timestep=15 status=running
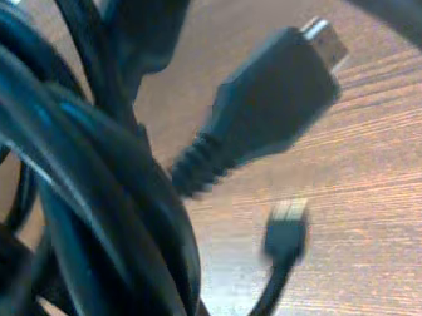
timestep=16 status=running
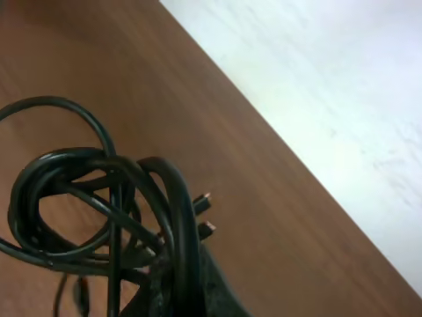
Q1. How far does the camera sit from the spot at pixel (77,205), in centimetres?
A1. I'd say 38.3 cm.

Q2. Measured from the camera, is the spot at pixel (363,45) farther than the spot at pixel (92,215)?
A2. yes

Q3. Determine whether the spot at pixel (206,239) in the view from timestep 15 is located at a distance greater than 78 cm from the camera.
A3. no

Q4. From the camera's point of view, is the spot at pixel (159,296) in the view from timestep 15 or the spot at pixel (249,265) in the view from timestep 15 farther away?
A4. The farther one is the spot at pixel (249,265) in the view from timestep 15.

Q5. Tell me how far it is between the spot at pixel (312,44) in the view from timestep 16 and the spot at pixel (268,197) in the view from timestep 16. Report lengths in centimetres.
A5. My estimate is 27.5 cm.

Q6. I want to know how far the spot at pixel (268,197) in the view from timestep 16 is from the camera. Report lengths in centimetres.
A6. I'd say 53.1 cm.

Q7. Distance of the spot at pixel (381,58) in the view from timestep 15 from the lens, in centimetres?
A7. 35.3 cm or so.

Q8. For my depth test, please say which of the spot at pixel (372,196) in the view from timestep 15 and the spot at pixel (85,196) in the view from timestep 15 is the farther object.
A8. The spot at pixel (372,196) in the view from timestep 15 is deeper.

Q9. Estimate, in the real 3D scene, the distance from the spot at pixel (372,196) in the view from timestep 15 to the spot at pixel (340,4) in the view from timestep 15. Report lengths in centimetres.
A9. They're about 17.2 cm apart.

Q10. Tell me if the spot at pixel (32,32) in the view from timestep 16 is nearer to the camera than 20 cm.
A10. no

